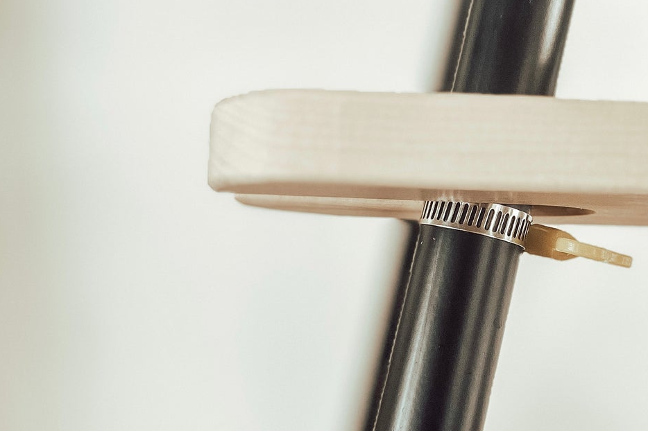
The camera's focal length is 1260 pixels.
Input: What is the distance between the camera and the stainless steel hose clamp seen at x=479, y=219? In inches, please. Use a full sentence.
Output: The stainless steel hose clamp seen at x=479, y=219 is at a depth of 13 inches.
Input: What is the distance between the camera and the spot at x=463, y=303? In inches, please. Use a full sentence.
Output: The spot at x=463, y=303 is at a depth of 13 inches.
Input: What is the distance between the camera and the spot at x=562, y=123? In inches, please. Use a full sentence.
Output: The spot at x=562, y=123 is at a depth of 11 inches.
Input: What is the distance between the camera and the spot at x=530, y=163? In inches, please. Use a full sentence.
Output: The spot at x=530, y=163 is at a depth of 11 inches.
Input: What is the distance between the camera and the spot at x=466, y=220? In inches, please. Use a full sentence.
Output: The spot at x=466, y=220 is at a depth of 13 inches.
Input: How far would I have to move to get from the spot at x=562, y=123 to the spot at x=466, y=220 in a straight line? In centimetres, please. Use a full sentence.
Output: The direct distance between the spot at x=562, y=123 and the spot at x=466, y=220 works out to 5 centimetres.
